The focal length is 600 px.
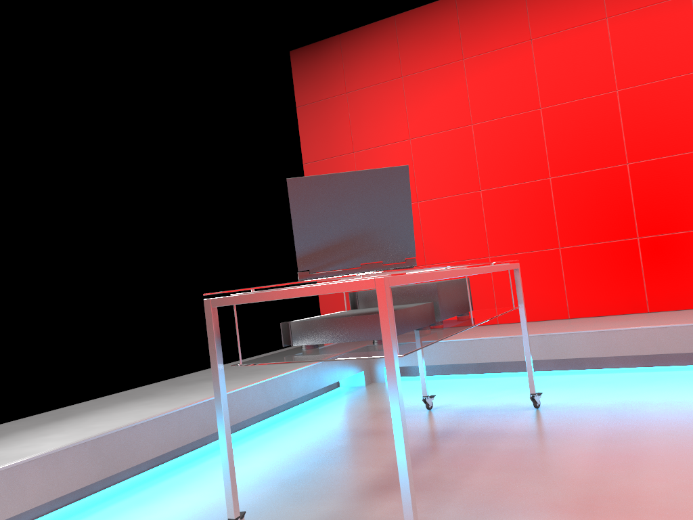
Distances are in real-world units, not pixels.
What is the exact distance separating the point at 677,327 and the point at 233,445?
7.79ft

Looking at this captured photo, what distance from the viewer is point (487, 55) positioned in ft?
14.5

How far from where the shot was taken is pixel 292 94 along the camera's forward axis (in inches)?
204

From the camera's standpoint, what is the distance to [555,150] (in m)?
4.22

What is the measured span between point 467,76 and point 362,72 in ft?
2.91

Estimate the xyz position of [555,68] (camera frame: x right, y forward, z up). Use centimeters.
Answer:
(146, 421, 134)

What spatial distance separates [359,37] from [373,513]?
4067 mm

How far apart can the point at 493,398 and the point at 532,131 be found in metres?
2.11

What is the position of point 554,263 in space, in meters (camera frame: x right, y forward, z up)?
(1.47, 4.23, -0.02)

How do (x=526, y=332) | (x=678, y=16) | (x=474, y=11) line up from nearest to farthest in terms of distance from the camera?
(x=526, y=332) → (x=678, y=16) → (x=474, y=11)

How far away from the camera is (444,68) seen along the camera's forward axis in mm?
4580

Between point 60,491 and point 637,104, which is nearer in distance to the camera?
point 60,491

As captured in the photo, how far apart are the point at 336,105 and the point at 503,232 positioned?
175 centimetres

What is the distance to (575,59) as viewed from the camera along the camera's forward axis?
4.15 m

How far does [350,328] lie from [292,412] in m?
1.71

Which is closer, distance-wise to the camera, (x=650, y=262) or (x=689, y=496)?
(x=689, y=496)

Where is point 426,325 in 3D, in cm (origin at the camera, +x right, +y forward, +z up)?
(27, 204, -22)

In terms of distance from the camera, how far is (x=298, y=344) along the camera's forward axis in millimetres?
1889

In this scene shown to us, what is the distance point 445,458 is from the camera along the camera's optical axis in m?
2.18

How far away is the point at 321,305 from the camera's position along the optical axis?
5.11 m

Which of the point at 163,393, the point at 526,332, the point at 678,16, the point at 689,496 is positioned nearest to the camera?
the point at 689,496

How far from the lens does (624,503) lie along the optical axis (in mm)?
1602

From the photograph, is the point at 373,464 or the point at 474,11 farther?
the point at 474,11
